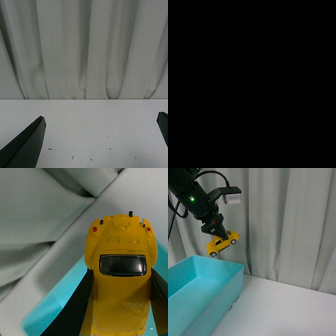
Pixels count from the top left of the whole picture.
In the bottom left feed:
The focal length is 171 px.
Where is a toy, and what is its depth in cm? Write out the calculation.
Location: (120, 272)
Edges: (93, 273), (151, 273)
Span in pixels = 151 - 93 = 58 px
Real span ≈ 3.0 cm
Distance = focal length * real span / span in pixels = 171 * 3.0 / 58 = 8.8 cm
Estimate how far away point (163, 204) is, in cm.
31.6
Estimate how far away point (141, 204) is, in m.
0.33
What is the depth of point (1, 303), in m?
0.40
